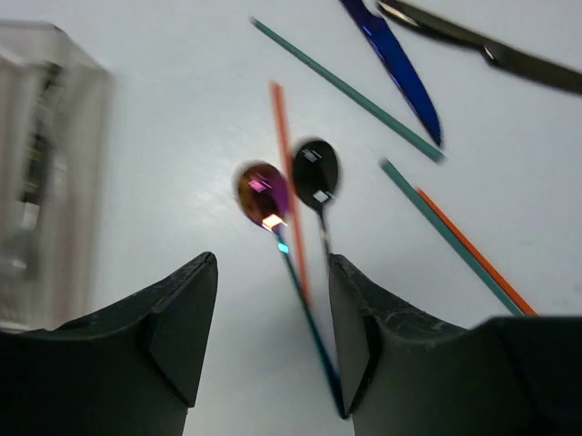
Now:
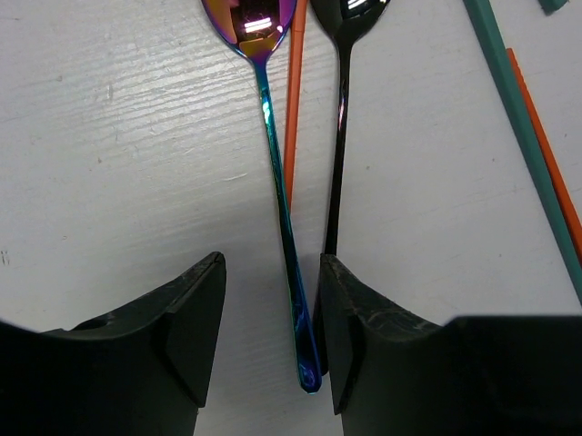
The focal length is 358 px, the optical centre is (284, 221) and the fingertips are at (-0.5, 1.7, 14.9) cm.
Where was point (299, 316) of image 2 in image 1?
[326, 364]
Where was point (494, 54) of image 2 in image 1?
[412, 196]
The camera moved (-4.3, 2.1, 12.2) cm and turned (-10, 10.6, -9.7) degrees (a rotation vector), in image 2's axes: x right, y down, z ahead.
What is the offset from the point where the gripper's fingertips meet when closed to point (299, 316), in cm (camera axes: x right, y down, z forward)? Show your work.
Same point in image 1: (326, 364)
Lens distortion: small
With the camera's turn undone = (326, 364) rotated by (10, -10.6, 9.7) degrees = (241, 295)
Parallax in x = 241 − 299 = -58 px
Pixels from centre = 241 − 284 = -43 px
Depth = (focal length × move right − pixels from centre × move ahead) ÷ parallax = (358 × (-4.3) − (-43) × 12.2) ÷ (-58) = (-1539.4 − (-524.6)) ÷ (-58) = -1014.8 ÷ (-58) = 17.5 cm
Right of the camera = (x − centre x) × depth ÷ focal length = (299 − 284) × 17.5 ÷ 358 = 0.7 cm
Down from the camera = (y − centre y) × depth ÷ focal length = (316 − 221) × 17.5 ÷ 358 = 4.6 cm
From the fingertips = (right, down, depth) − fingertips = (0.7, 4.6, 17.5) − (-0.5, 1.7, 14.9) = (1.2, 2.9, 2.6) cm
Between the fingers? no
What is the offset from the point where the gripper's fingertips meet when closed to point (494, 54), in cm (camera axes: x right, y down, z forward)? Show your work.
Same point in image 1: (412, 196)
Lens distortion: small
With the camera's turn undone = (412, 196) rotated by (10, -10.6, 9.7) degrees = (351, 151)
Parallax in x = 351 − 494 = -143 px
Pixels from centre = 351 − 284 = 67 px
Depth = (focal length × move right − pixels from centre × move ahead) ÷ parallax = (358 × (-4.3) − 67 × 12.2) ÷ (-143) = (-1539.4 − 817.4) ÷ (-143) = -2356.8 ÷ (-143) = 16.5 cm
Right of the camera ≈ 9.8 cm
Down from the camera ≈ -7.8 cm
From the fingertips = (right, down, depth) − fingertips = (9.8, -7.8, 16.5) − (-0.5, 1.7, 14.9) = (10.3, -9.5, 1.6) cm
Between the fingers? no
